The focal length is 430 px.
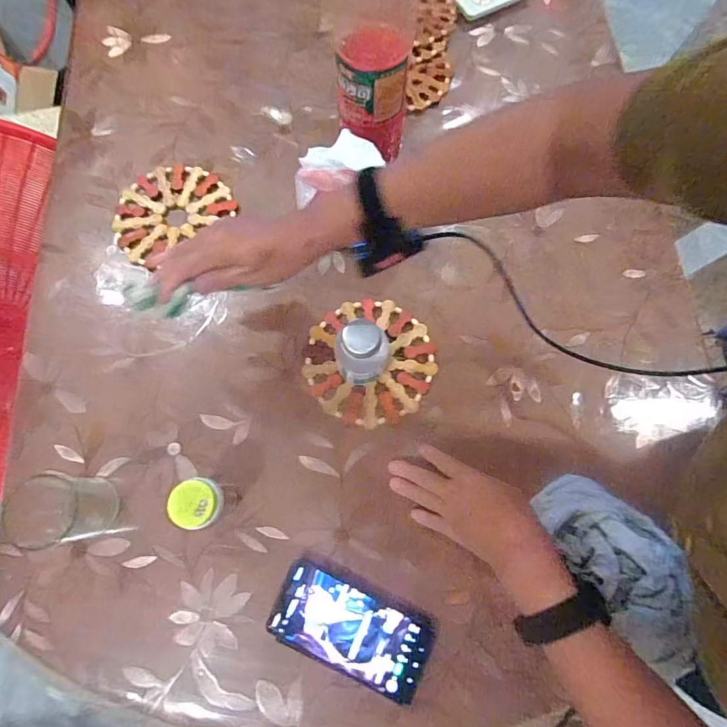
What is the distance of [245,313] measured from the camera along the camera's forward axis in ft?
1.81

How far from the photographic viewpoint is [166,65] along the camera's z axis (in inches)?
26.62

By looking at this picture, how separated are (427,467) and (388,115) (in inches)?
16.65

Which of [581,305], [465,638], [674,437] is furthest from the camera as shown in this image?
[581,305]

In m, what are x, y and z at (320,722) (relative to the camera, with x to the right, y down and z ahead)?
(-0.043, 0.364, 0.434)

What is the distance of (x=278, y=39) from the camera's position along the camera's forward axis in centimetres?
69.6

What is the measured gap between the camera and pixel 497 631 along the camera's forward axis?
0.46m

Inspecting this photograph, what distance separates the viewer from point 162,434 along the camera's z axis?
51.4 centimetres

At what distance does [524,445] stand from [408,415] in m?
0.15

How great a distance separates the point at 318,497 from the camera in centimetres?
49.6

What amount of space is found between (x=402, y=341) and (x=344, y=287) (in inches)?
4.07

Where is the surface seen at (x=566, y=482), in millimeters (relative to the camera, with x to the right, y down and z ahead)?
(228, 133, 477)

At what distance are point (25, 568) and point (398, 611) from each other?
0.40 m

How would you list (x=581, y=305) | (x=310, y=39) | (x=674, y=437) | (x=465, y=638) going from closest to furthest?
1. (x=465, y=638)
2. (x=674, y=437)
3. (x=581, y=305)
4. (x=310, y=39)

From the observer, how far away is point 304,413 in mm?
517

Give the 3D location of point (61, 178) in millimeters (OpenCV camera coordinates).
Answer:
(-421, -258, 602)

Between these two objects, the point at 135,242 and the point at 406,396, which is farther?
the point at 135,242

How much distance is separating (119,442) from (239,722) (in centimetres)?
32.4

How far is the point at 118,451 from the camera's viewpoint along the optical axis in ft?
1.66

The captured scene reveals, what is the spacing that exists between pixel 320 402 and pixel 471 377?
0.19 m

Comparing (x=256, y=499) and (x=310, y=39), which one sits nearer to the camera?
(x=256, y=499)

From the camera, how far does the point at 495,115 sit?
30.6 cm
